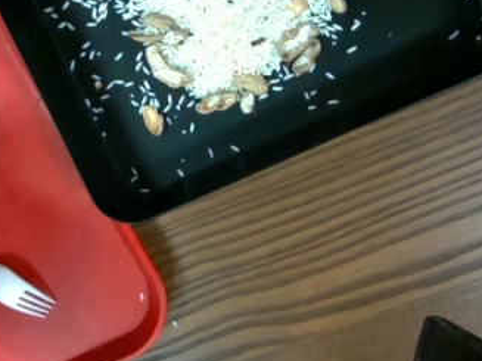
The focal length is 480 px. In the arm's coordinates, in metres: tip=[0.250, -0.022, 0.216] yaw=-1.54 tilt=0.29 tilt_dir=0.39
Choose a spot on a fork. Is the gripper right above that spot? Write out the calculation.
Fork: pixel (11, 291)
Spot straight below the gripper: (223, 163)
Error right in the image ≈ -0.152 m
Error up in the image ≈ -0.097 m
Image right, in the arm's axes = (cos(yaw), sin(yaw)) = (cos(-1.54), sin(-1.54)) = (0.031, -1.000)
Image up, in the arm's axes = (-sin(yaw), cos(yaw)) = (1.000, 0.031)
Move = error right · image right + error up · image up = -0.152 · (0.031, -1.000) + (-0.097) · (1.000, 0.031) = (-0.102, 0.149) m
Target = tip + move = (0.250, -0.022) + (-0.102, 0.149) = (0.148, 0.127) m
Length of the move = √((-0.102)² + 0.149²) = 0.181 m
Lined up (within 0.02 m)? 0.181 ≥ 0.02, so no
